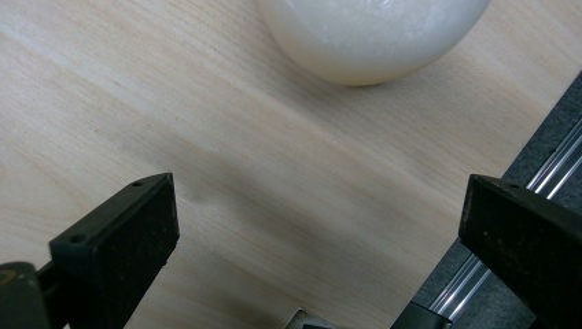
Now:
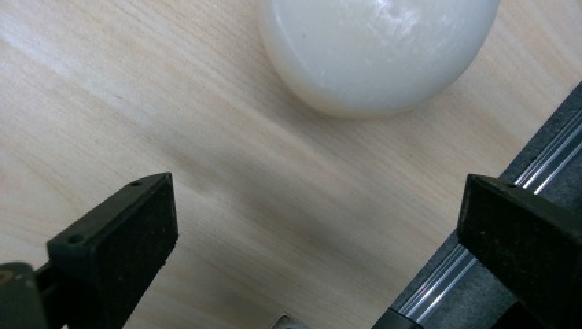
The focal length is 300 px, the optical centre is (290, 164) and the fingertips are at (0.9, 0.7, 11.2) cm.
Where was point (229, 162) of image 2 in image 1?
[233, 145]
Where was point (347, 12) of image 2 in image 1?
out of view
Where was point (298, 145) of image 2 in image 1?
[304, 124]
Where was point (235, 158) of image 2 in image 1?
[239, 140]
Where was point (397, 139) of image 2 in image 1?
[410, 111]
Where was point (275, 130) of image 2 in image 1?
[279, 109]
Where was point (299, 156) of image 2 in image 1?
[306, 136]
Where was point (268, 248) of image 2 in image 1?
[279, 238]
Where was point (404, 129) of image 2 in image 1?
[416, 100]
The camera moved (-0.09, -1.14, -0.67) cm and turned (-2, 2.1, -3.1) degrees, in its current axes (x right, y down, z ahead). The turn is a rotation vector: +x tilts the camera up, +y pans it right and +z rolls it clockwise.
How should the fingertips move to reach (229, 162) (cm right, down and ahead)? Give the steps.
In image 1: (233, 145)
Lens distortion: small
Without the rotation = (233, 145) rotated by (2, -2.1, 3.1) degrees = (223, 131)
Parallax in y = 131 - 162 = -31 px
Pixels from centre = 131 - 164 = -33 px
Depth = (focal length * move down - pixels from centre * move ahead) / parallax = (300 * (-1.14) - (-33) * (-0.67)) / (-31) = (-342 - 22.11) / (-31) = -364.11 / (-31) = 11.7 cm
Right of the camera = (x - centre x) * depth / focal length = (229 - 290) * 11.7 / 300 = -2.4 cm
Down from the camera = (y - centre y) * depth / focal length = (162 - 164) * 11.7 / 300 = -0.1 cm
Offset = (right, down, depth) - fingertips = (-2.4, -0.1, 11.7) - (0.9, 0.7, 11.2) = (-3.3, -0.8, 0.5) cm
Would closing now pinch that exact spot? maybe
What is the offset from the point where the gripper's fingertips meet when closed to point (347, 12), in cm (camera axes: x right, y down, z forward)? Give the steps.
In image 1: out of view, so can't triangulate
Depth: about 7.2 cm
Right of the camera = (x - centre x) * depth / focal length = (347 - 290) * 7.2 / 300 = 1.4 cm
Down from the camera = (y - centre y) * depth / focal length = (12 - 164) * 7.2 / 300 = -3.6 cm
Offset = (right, down, depth) - fingertips = (1.4, -3.6, 7.2) - (0.9, 0.7, 11.2) = (0.5, -4.3, -4.0) cm
Would closing now pinch that exact spot? no
